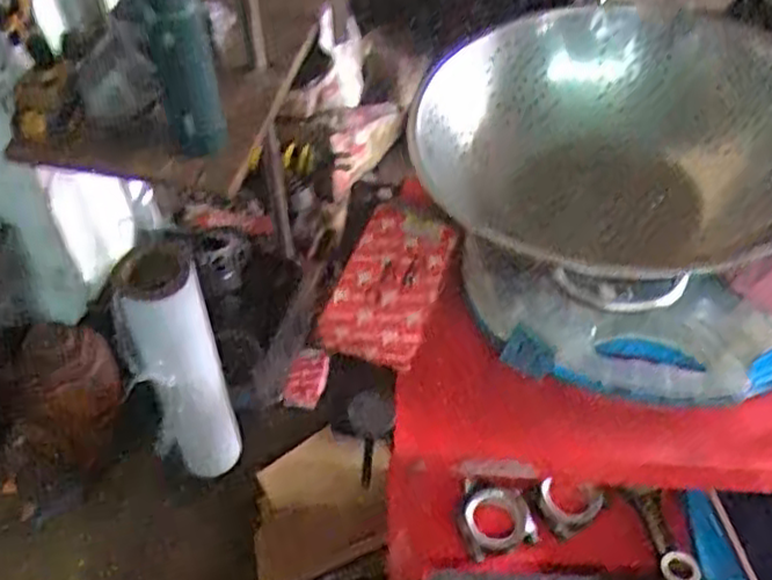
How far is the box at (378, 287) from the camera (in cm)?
73.4
